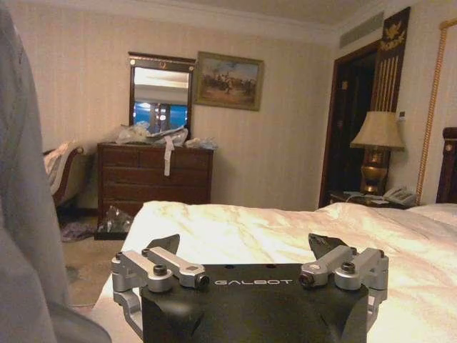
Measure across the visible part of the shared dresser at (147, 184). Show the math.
Real size ≈ 116.7 cm
Edges: (98, 184), (211, 184)
Size in pixels = 211 - 98 = 113 px
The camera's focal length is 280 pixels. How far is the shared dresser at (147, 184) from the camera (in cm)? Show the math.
Distance from the camera = focal length · real size / size in pixels = 280 · 116.7 / 113 = 289.2 cm
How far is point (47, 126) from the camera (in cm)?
316.5
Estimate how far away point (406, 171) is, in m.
2.45
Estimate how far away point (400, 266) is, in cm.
94.0
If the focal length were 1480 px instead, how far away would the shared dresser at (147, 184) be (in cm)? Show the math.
Distance from the camera = focal length · real size / size in pixels = 1480 · 116.7 / 113 = 1528.5 cm
